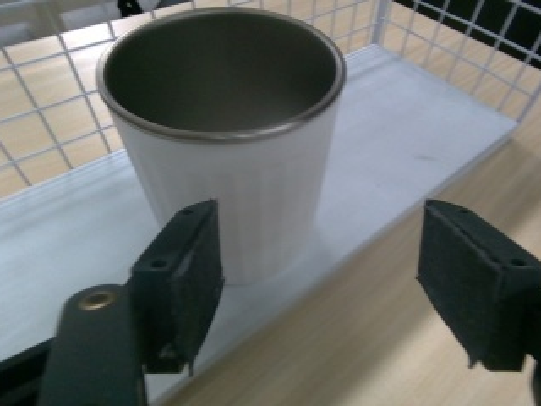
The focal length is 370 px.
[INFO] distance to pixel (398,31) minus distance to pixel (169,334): 32.8 cm
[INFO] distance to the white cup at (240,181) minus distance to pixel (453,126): -15.8 cm
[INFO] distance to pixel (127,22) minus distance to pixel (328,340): 21.0 cm
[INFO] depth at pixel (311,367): 17.6 cm
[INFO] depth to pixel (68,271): 19.2 cm
